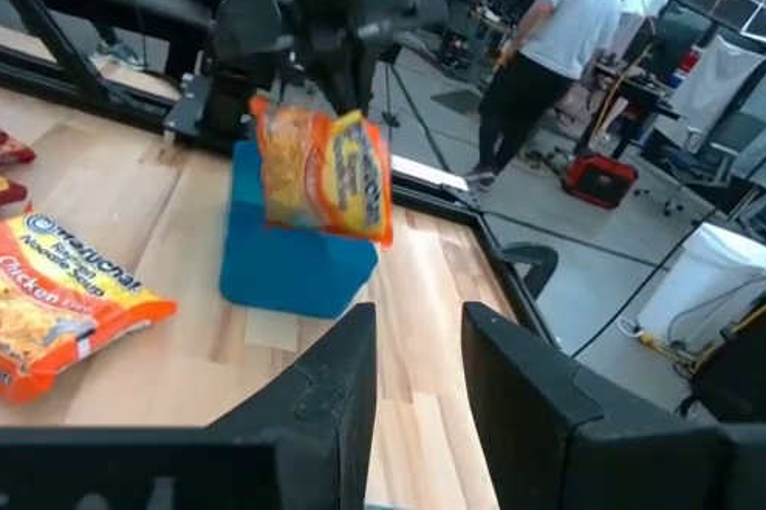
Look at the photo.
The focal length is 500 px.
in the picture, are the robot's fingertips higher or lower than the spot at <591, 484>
The robot's fingertips are higher in the picture.

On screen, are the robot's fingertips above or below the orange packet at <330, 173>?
The robot's fingertips appear below the orange packet at <330, 173> in the photo.

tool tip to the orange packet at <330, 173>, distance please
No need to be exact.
Estimated at 25 centimeters.

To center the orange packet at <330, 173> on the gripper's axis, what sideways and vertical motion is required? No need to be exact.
Shift 4 centimeters to the left and 3 centimeters down.

